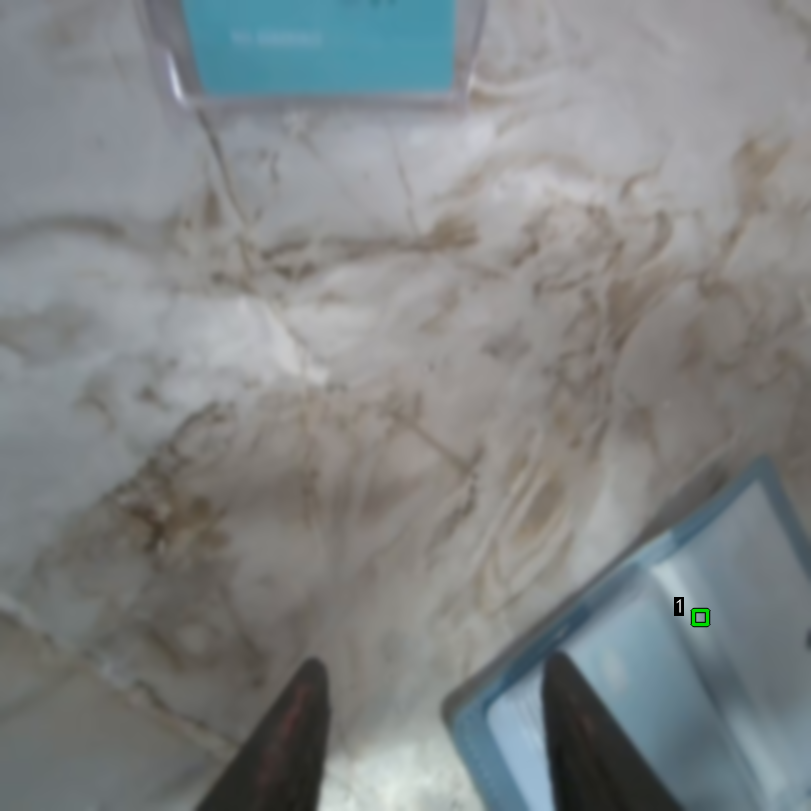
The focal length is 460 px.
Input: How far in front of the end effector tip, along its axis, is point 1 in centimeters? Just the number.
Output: 5.5
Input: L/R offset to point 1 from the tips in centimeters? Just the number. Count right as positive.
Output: +9.7
